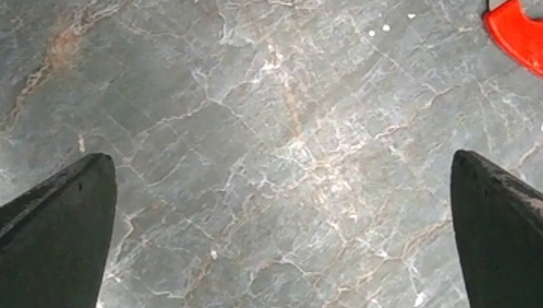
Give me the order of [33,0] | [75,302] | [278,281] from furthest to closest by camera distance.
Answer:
1. [278,281]
2. [33,0]
3. [75,302]

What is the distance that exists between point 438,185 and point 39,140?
17.7 cm

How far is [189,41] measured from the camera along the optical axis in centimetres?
25.3

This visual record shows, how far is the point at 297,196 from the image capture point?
28.4 cm

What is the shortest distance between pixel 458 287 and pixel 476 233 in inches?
8.17

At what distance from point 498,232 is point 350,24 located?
0.172 meters

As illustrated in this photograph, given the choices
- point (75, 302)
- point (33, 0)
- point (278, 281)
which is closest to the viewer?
point (75, 302)

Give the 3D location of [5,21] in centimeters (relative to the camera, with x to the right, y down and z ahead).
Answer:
(-9.5, -4.7, 23.0)

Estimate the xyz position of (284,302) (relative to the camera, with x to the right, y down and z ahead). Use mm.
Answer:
(6, 64, 293)

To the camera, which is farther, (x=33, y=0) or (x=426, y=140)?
(x=426, y=140)

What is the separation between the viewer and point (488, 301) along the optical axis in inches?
4.85

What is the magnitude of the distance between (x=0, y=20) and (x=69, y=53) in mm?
26

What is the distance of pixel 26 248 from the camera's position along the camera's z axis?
10.2 cm

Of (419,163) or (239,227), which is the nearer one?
(239,227)

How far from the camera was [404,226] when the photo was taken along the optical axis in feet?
1.002

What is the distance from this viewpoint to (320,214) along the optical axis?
11.38 inches

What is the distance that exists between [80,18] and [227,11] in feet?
0.185

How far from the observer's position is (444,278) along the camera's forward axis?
31.9 cm

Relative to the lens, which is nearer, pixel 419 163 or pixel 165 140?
pixel 165 140

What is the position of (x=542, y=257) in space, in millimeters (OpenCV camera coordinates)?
(40, 15, 96)

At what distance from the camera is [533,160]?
32.2cm

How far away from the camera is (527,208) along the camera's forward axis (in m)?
0.107

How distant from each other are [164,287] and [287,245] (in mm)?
55
